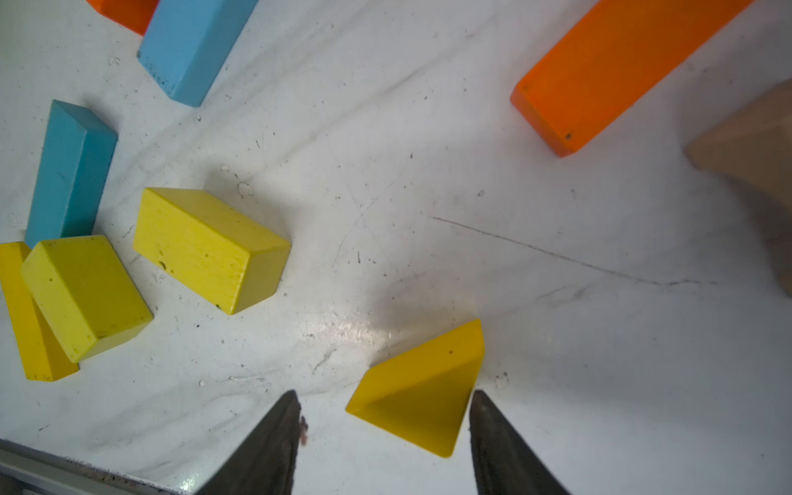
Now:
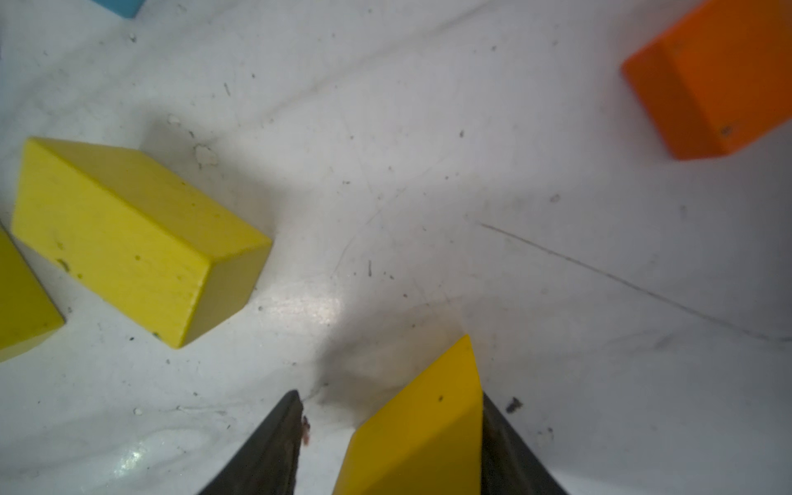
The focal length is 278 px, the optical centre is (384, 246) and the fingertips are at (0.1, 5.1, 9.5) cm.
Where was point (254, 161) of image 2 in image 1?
[276, 189]
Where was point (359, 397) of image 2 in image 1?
[360, 358]
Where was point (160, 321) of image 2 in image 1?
[220, 296]
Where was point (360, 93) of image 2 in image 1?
[343, 137]
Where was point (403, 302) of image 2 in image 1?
[384, 280]
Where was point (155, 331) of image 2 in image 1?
[217, 303]
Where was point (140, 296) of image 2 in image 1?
[208, 280]
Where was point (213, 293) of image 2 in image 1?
[252, 275]
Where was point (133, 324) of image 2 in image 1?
[203, 302]
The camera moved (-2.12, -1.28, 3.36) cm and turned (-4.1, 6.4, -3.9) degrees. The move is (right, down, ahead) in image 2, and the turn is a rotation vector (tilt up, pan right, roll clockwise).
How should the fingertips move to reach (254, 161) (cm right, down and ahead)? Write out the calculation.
In image 1: (276, 189)
Lens distortion: small, but non-square pixels can throw off triangulation
Depth by eye ≈ 9.2 cm
Right of the camera = (x − centre x) × depth ÷ focal length = (254 − 384) × 9.2 ÷ 278 = -4.3 cm
Down from the camera = (y − centre y) × depth ÷ focal length = (161 − 246) × 9.2 ÷ 278 = -2.8 cm
From the fingertips = (right, down, depth) − fingertips = (-4.3, -2.8, 9.2) − (0.1, 5.1, 9.5) = (-4.4, -7.9, -0.3) cm
Between the fingers? no
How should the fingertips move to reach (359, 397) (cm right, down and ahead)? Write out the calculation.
In image 1: (360, 358)
Lens distortion: small
Corrected for the turn = (360, 358) rotated by (4.1, -6.4, 3.9) degrees = (322, 334)
Shift in y = 334 − 397 = -63 px
Pixels from centre = 334 − 246 = 88 px
Depth = (focal length × move down − pixels from centre × move ahead) ÷ shift = (278 × (-1.28) − 88 × 3.36) ÷ (-63) = (-355.84 − 295.68) ÷ (-63) = -651.52 ÷ (-63) = 10.3 cm
Right of the camera ≈ -0.9 cm
Down from the camera ≈ 5.2 cm
From the fingertips = (right, down, depth) − fingertips = (-0.9, 5.2, 10.3) − (0.1, 5.1, 9.5) = (-1.0, 0.1, 0.8) cm
Between the fingers? maybe
